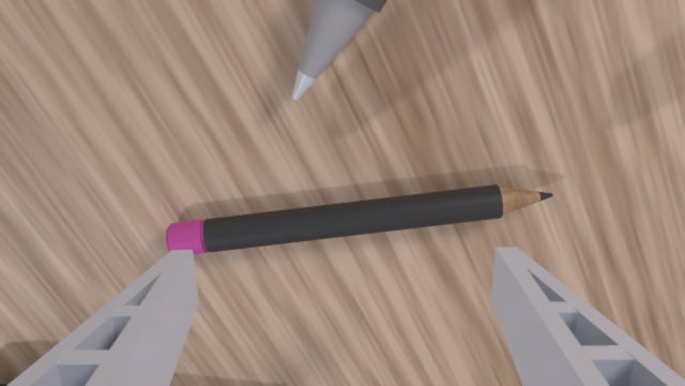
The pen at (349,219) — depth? 16 centimeters
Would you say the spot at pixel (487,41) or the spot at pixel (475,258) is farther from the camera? the spot at pixel (475,258)
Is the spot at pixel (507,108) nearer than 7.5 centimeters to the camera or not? nope
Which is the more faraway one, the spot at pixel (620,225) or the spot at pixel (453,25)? the spot at pixel (620,225)
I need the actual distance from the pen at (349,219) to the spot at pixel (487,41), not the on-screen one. 6 centimeters
